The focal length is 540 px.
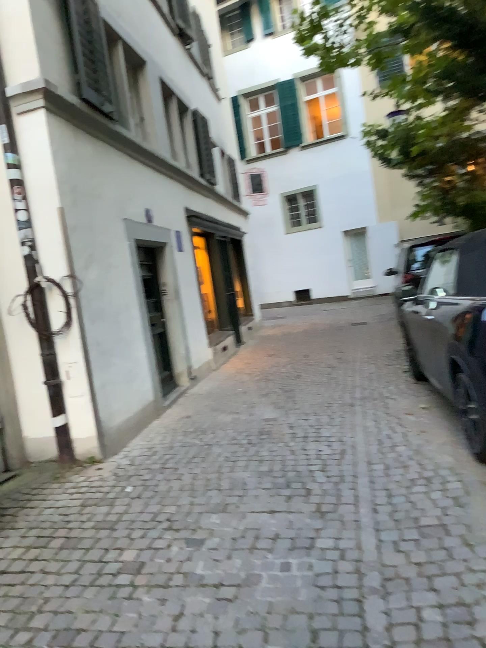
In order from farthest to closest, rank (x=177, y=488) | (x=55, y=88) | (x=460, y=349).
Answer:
1. (x=55, y=88)
2. (x=177, y=488)
3. (x=460, y=349)

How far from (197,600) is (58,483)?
1976 millimetres

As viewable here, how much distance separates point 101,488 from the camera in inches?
145

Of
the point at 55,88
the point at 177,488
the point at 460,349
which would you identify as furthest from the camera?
the point at 55,88

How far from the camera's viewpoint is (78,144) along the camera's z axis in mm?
4516

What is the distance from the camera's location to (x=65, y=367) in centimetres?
428

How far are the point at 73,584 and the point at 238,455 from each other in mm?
1736

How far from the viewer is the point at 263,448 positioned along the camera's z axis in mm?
4180

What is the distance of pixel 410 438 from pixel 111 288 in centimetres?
280

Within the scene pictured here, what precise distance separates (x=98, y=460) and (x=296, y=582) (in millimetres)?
2412

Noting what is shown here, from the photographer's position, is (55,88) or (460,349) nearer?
(460,349)

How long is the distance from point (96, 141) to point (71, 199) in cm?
84

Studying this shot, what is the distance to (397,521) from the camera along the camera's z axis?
8.97 feet

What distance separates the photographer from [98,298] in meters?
4.57

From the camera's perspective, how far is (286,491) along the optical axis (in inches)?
130

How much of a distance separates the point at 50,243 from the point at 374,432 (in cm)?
292

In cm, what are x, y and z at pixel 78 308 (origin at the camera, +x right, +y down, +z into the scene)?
(-128, -6, 424)

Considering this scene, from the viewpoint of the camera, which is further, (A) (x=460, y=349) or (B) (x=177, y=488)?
(B) (x=177, y=488)

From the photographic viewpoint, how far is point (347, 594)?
86.5 inches

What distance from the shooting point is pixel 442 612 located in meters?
2.01

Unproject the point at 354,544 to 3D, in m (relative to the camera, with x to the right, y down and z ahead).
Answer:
(0.54, 1.09, 2.58)

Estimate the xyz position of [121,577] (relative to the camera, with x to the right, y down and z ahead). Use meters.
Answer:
(-0.57, 1.23, 2.54)
